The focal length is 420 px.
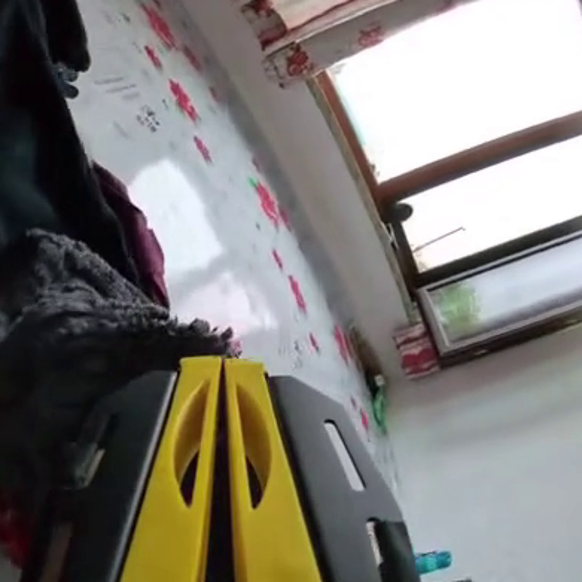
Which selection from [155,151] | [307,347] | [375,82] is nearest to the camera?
[155,151]

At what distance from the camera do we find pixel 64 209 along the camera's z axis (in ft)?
1.577

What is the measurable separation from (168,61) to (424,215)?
184.4cm

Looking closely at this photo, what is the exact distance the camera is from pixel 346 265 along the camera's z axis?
2556 millimetres

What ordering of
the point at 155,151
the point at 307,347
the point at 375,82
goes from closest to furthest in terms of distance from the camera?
the point at 155,151, the point at 307,347, the point at 375,82

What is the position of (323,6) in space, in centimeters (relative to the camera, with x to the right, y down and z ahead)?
(20.2, -142.3, 187.7)

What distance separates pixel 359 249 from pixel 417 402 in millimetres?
1072

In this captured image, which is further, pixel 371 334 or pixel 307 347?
pixel 371 334

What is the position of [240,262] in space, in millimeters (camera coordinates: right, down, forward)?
(-158, -91, 1323)

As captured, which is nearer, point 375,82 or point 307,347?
point 307,347

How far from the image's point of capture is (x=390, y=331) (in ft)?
9.012

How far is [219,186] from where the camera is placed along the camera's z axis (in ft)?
4.705

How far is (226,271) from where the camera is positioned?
119.0cm

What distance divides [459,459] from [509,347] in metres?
0.819

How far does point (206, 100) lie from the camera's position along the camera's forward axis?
1.699 meters

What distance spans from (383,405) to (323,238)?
1.191m

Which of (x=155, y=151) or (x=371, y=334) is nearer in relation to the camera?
(x=155, y=151)

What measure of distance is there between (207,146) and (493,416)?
7.004ft

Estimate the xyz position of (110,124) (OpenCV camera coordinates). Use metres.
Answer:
(-0.424, -0.422, 0.935)

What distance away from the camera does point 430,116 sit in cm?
242.1

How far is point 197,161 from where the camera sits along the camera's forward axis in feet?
4.373

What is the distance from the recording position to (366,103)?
2394 millimetres

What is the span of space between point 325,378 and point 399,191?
1.439m
